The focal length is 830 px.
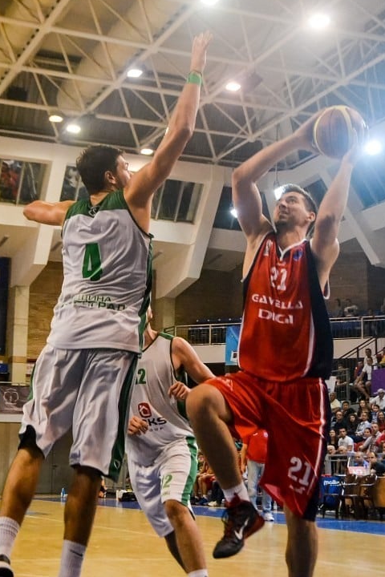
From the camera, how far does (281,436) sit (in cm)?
426

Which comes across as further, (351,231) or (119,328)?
(351,231)

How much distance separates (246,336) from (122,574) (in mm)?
3724

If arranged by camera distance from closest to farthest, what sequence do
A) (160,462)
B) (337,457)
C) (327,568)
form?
(160,462)
(327,568)
(337,457)

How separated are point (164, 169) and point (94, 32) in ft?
64.9

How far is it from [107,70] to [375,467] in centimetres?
1245

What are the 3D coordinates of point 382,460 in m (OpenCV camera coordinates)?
(3.72, 3.36, 16.35)

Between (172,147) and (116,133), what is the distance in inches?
968

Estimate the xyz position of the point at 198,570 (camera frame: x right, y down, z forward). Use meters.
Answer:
(0.04, 1.68, 4.99)

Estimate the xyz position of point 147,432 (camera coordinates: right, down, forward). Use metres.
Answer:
(-0.31, 1.00, 5.82)

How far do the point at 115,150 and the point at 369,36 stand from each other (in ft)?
52.1

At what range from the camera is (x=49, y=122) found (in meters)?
27.1

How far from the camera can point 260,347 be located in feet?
14.6

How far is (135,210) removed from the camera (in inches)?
165

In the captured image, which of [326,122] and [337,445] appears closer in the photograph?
[326,122]

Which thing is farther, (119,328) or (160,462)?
(160,462)

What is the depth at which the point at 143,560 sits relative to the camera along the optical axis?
8.62 m

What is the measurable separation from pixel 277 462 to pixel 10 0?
19022 millimetres

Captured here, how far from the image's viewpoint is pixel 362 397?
2305 cm

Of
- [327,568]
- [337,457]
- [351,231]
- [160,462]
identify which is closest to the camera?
[160,462]

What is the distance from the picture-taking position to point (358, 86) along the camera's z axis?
23766mm

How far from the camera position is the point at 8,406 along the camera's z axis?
89.1 ft

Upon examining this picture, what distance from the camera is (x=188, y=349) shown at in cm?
567
